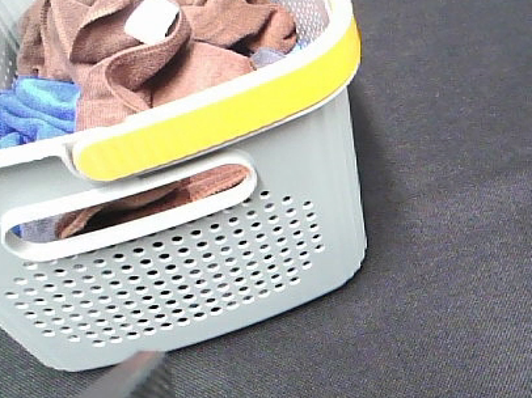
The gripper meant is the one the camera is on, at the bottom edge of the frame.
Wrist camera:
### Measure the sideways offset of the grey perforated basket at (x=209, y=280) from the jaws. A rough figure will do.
The left-right offset of the grey perforated basket at (x=209, y=280) with respect to the end effector is 9 cm to the left.

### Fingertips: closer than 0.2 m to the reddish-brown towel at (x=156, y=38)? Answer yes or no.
No.

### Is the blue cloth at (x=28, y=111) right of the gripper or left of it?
With the gripper as reference, the blue cloth at (x=28, y=111) sits to the left.

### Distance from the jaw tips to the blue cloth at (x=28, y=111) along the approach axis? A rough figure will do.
Along where the gripper points, the separation between its tips and the blue cloth at (x=28, y=111) is 37 cm.

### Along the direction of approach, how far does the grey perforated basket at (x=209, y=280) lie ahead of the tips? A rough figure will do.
The axial distance from the jaws to the grey perforated basket at (x=209, y=280) is 24 cm.

